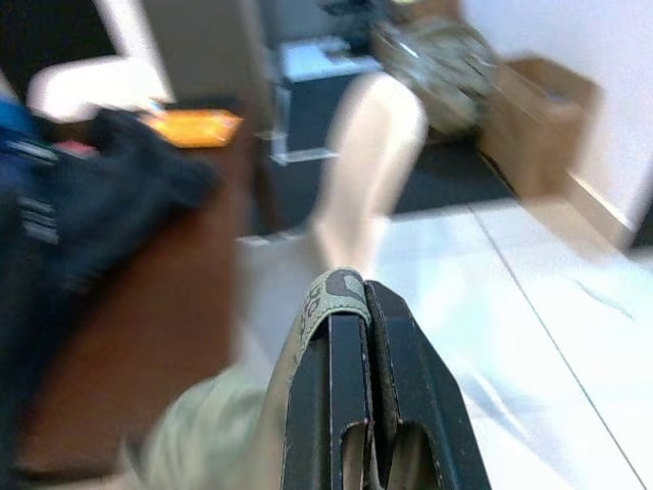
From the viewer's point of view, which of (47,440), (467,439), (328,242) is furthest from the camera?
(328,242)

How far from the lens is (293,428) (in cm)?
6.7

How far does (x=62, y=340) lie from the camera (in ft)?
1.191

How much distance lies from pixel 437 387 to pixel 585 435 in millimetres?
1084

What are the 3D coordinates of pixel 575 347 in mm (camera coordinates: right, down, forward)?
(646, 279, 1078)

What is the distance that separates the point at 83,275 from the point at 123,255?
0.163ft

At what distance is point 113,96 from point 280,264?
1.725 feet

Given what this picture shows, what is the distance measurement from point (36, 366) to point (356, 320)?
36.2cm

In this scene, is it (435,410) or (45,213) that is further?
(45,213)

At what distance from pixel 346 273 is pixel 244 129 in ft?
2.472

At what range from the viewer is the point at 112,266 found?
419mm

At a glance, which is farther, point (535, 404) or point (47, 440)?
point (535, 404)

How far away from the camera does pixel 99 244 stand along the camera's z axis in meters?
0.401

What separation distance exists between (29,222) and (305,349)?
36.2 cm

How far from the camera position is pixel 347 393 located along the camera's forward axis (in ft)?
0.223

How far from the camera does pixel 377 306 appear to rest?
8.7cm

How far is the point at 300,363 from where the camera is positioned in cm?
7.7

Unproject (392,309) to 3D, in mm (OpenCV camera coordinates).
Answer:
(13, 14, 86)

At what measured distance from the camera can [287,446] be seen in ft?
0.224

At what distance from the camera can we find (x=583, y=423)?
0.935 metres

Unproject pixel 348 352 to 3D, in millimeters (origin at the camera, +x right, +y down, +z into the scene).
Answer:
(4, 20, 75)

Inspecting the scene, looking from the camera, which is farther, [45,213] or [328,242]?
[328,242]

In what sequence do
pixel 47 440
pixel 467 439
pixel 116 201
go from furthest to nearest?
1. pixel 116 201
2. pixel 47 440
3. pixel 467 439
